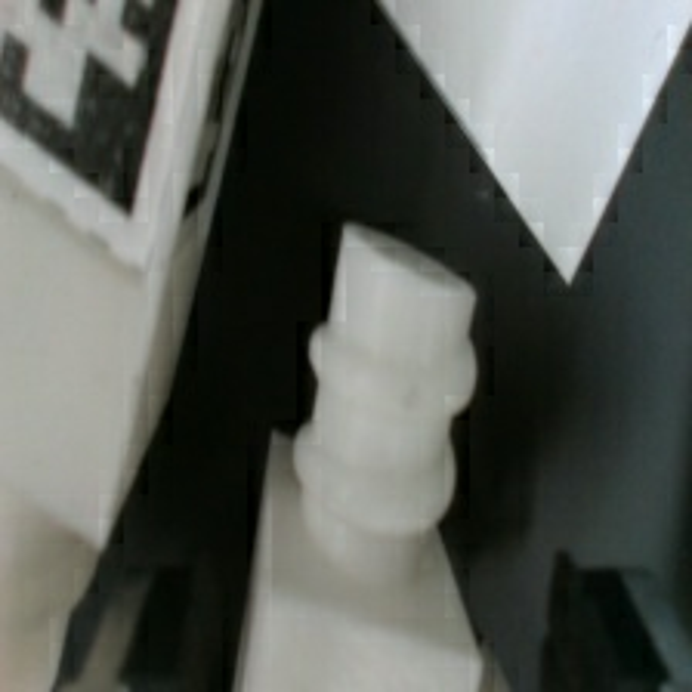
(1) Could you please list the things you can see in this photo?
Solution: There is a white post with rounded rings on a square white base, a pointed white piece, a pale object with a black-and-white pattern, and blurry dark shapes at the bottom edge, all against a dark surface.
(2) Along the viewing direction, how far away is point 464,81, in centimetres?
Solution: about 8.2 centimetres
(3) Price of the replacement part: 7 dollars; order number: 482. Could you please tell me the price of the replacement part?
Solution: It is 7 dollars.
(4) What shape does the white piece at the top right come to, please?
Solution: It narrows to a sharp, triangular point facing downward.
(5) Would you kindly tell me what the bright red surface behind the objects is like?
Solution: The surface behind the objects is actually dark, nearly black, rather than bright red.
